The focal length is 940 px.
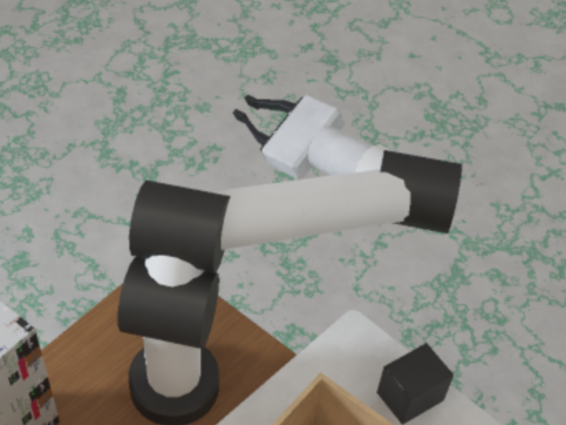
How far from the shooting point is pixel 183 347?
105.8 centimetres

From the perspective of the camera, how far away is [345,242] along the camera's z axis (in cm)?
243.8

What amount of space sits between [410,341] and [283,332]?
302 mm

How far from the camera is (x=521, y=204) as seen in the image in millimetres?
2561

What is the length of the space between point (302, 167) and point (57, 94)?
5.559ft

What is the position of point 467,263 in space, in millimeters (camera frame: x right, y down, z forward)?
(470, 130, 2418)

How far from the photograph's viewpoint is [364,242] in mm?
2442

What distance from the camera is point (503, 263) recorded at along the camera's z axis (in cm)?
242.5

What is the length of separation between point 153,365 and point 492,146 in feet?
5.923

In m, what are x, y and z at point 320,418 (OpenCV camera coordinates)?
(0.045, 0.247, 1.128)

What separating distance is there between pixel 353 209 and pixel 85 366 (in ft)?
1.336

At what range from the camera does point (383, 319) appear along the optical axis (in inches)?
90.15

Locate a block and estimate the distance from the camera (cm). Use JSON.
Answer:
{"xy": [414, 383], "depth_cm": 113.3}

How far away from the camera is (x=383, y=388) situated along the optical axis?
1171 mm

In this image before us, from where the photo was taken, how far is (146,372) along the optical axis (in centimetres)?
115.5
